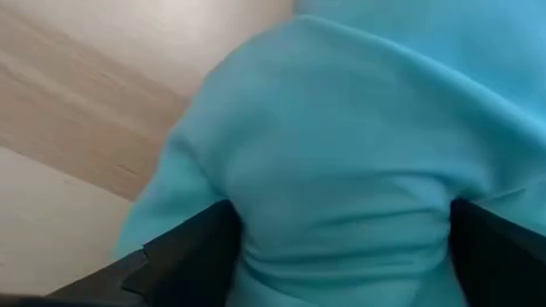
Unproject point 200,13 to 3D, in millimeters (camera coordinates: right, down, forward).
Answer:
(-22, -42, 118)

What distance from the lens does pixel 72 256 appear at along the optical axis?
0.387 feet

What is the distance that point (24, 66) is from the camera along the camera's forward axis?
0.366 ft

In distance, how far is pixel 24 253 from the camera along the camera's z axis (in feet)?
0.379

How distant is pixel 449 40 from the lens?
3.34 inches

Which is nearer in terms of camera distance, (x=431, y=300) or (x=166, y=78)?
(x=431, y=300)

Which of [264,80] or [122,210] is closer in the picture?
[264,80]

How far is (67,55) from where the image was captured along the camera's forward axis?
11.3 cm

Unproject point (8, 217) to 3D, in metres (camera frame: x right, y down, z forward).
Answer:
(-0.074, 0.018, 0.114)

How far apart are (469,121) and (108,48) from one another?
10.0cm

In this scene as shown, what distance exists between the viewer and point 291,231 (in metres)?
0.087

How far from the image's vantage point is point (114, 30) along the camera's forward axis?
11.5 centimetres

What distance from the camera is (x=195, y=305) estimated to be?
3.10 inches

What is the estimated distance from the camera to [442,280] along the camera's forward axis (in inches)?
3.52

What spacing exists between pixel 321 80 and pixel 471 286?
0.201 feet

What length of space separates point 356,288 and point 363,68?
0.163ft

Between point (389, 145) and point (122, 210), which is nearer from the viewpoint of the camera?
point (389, 145)

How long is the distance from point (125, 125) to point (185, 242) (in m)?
0.053

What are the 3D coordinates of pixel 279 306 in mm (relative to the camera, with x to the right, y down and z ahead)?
(2, 35, 89)

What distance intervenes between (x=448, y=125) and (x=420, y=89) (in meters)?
0.011
